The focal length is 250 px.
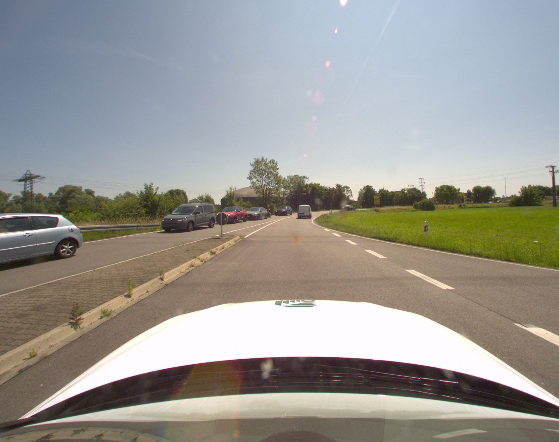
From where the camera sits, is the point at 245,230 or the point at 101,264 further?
the point at 245,230

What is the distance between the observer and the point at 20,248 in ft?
23.3

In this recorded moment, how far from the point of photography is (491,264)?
654 centimetres

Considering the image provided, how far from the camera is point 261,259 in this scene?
747 centimetres

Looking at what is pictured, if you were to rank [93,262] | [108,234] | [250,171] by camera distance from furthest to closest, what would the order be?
[250,171] → [108,234] → [93,262]

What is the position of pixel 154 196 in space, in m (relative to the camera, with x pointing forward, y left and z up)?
(29.14, 14.24, 2.80)

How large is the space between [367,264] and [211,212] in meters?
14.3

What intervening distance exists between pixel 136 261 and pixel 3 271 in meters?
3.04

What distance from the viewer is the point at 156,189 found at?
30035mm

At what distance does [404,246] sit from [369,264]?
4.30 metres

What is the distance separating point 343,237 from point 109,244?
420 inches

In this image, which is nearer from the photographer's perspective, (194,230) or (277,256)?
(277,256)

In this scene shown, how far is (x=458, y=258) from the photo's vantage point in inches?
289

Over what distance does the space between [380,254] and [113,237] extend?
13287mm

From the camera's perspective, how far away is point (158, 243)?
1109 centimetres

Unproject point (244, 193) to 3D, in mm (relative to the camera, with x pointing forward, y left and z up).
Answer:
(73331, 10006, 7988)

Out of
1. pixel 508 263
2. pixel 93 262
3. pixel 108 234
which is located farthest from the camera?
pixel 108 234

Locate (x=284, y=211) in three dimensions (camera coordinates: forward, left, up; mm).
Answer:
(40103, -815, 1544)

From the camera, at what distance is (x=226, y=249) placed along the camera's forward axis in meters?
9.16

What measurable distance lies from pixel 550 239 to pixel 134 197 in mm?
33159

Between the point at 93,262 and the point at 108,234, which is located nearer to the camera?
the point at 93,262

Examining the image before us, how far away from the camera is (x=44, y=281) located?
5772 millimetres

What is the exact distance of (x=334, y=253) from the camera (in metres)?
8.44
